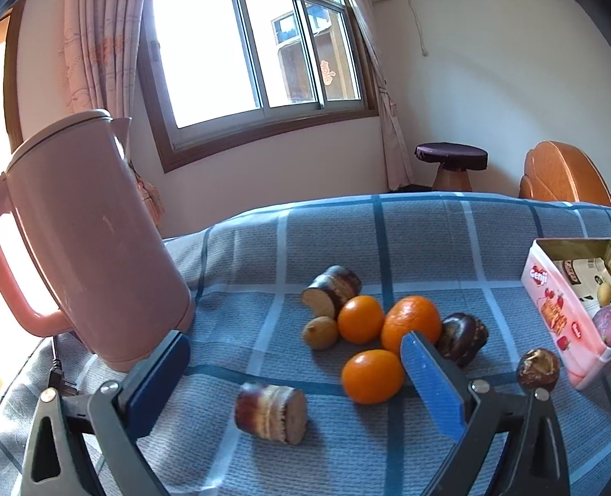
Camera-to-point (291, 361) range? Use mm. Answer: 180
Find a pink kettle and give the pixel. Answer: (94, 242)
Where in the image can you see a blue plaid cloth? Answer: (343, 242)
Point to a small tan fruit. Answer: (321, 332)
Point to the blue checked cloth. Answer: (334, 454)
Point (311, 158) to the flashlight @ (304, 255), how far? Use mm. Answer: no flashlight in this image
